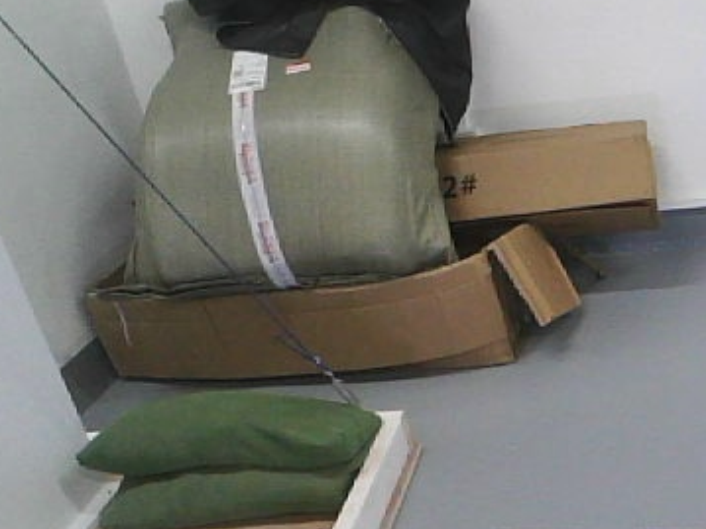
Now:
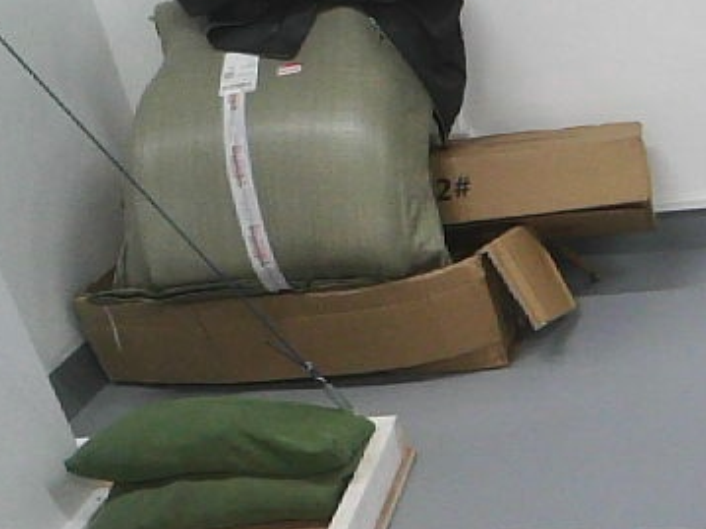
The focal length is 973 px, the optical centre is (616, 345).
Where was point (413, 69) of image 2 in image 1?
[421, 68]
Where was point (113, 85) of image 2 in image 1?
[123, 83]
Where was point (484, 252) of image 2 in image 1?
[490, 249]
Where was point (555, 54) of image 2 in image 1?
[561, 53]
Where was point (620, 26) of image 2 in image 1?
[625, 25]
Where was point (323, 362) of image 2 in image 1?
[332, 358]
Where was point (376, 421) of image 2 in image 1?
[383, 416]
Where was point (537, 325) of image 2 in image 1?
[543, 322]
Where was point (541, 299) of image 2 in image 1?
[547, 296]
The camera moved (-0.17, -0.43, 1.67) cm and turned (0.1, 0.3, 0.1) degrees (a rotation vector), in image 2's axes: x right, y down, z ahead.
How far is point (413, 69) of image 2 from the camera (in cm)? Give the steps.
Same point in image 1: (421, 68)
Lens distortion: small
Corrected for the turn = (421, 68) rotated by (-0.1, -0.3, -0.1) degrees = (415, 70)
Disparity in x = 415 - 413 = 2 px, too small to triangulate
Depth ≈ 208.2 cm
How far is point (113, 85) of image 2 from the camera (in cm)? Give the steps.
Same point in image 1: (123, 83)
Lens distortion: small
Corrected for the turn = (123, 83) rotated by (-0.1, -0.3, -0.1) degrees = (116, 85)
Disparity in x = 116 - 113 = 3 px, too small to triangulate
Depth ≈ 234.1 cm
